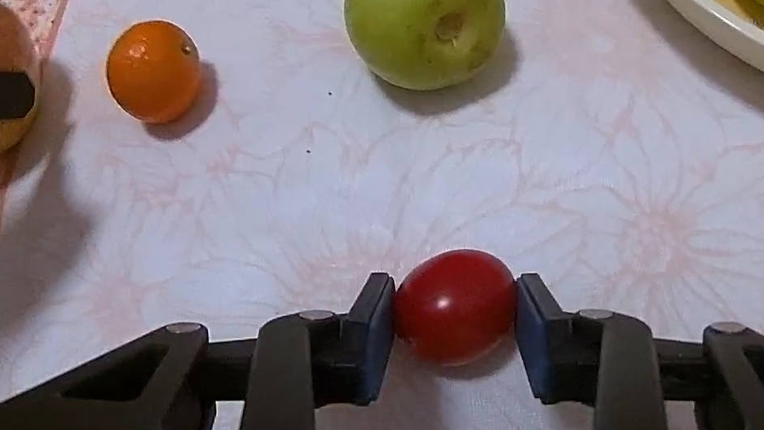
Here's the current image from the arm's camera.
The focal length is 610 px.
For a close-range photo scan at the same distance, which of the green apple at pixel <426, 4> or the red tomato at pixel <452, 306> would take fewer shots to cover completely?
the red tomato

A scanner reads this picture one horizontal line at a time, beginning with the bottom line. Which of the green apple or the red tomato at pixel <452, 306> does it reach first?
the red tomato

